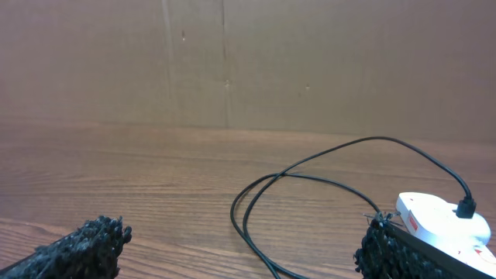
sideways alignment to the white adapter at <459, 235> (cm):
right by 21.8
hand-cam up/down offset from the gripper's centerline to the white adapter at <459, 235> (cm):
down by 12.6
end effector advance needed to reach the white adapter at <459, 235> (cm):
12.1
